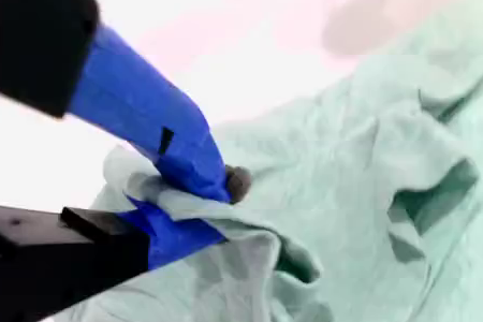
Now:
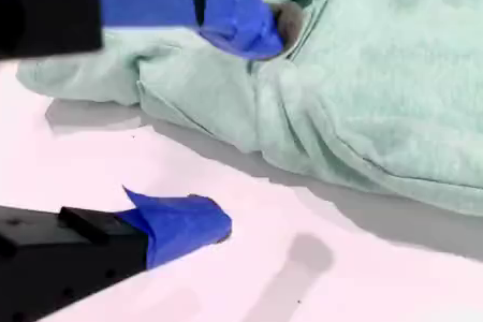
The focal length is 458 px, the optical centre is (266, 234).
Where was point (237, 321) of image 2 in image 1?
out of view
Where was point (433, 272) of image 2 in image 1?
out of view
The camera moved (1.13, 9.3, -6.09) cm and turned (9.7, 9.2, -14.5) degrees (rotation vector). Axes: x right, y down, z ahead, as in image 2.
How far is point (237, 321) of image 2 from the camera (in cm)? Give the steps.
In image 1: out of view, so can't triangulate
Depth ≈ 15.2 cm
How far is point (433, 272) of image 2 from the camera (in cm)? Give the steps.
In image 1: out of view, so can't triangulate
Depth ≈ 13.6 cm
